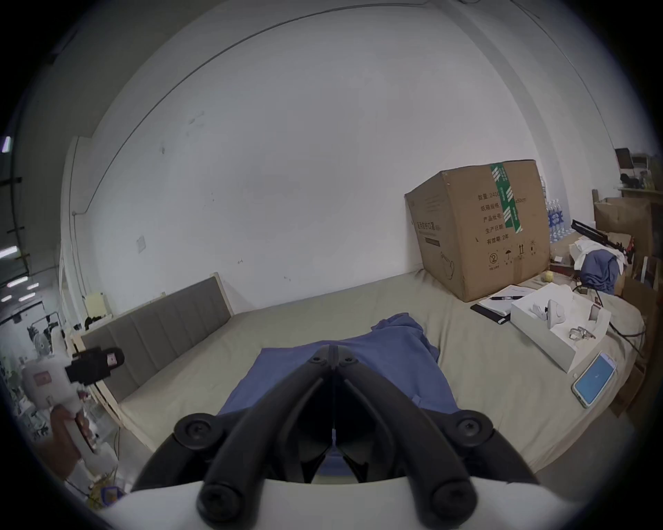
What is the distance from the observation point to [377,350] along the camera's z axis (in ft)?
1.76

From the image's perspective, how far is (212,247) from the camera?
140.7 centimetres

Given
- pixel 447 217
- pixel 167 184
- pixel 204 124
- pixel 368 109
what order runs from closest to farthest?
pixel 447 217, pixel 368 109, pixel 204 124, pixel 167 184

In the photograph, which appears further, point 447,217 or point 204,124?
point 204,124

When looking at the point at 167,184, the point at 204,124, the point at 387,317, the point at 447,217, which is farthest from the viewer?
the point at 167,184

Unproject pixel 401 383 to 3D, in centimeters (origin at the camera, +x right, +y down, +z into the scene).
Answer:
(16.0, 27.1, 38.0)

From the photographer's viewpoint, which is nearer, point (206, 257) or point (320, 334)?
point (320, 334)

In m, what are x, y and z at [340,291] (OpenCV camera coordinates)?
(0.065, 0.169, 1.286)

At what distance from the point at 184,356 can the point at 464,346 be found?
1.29 metres

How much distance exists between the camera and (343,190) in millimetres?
1197

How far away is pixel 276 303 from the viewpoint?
1.42m

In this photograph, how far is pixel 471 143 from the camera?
985mm

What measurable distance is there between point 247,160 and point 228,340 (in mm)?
1228

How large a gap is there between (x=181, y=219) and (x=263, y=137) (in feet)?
3.36

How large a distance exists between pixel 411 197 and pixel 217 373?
1297 mm

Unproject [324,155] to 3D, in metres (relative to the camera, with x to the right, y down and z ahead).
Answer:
(-0.047, -0.724, 1.164)

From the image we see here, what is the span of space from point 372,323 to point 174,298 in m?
1.16

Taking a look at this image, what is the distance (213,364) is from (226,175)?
130.3cm

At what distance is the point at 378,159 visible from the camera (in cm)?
112.4

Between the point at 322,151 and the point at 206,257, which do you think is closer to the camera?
the point at 322,151

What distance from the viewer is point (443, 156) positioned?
104.9cm

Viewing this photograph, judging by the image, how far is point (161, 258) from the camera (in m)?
1.51

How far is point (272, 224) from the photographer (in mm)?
1305
